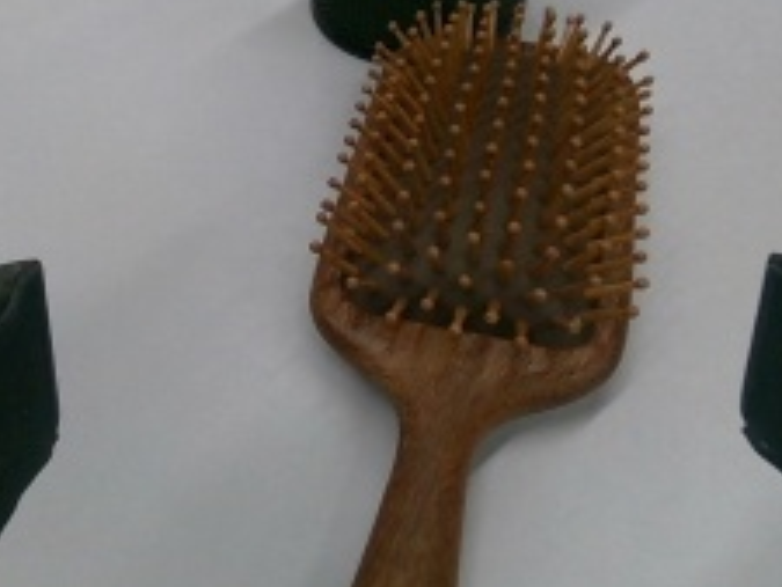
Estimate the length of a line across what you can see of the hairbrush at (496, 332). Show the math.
True size ~ 7.6 cm
Edges: (318, 326), (627, 337)
Size in pixels = sqrt((627 - 318)**2 + (337 - 326)**2) = 309 px
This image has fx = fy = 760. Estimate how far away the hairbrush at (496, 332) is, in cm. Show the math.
Depth = focal length * true size / size in pixels = 760 * 7.6 / 309 = 18.7 cm
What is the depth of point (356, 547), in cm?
17.5
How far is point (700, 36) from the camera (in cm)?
26.9
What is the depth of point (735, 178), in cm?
23.0
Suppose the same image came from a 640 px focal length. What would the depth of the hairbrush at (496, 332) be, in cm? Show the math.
Depth = focal length * true size / size in pixels = 640 * 7.6 / 309 = 15.7 cm
